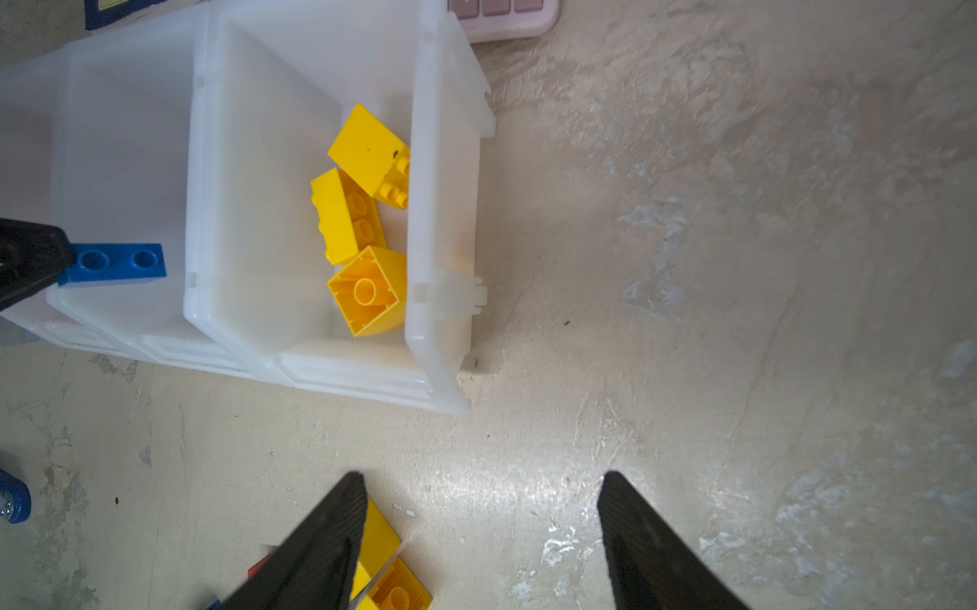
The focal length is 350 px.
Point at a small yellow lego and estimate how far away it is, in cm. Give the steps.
Pixel: (368, 151)
Opposite edges: (357, 183), (398, 138)
Size in pixels = √((398 − 357)² + (183 − 138)²) = 61 px
Actual size ≈ 3.1 cm
Depth = focal length × actual size / size in pixels = 350 × 3.1 / 61 = 17.8 cm
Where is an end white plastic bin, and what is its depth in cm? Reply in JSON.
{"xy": [293, 60], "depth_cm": 18.2}
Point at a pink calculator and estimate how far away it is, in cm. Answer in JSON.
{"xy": [490, 24], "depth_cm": 18.3}
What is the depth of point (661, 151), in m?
0.172
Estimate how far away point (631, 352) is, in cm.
17.6
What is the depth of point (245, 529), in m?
0.258
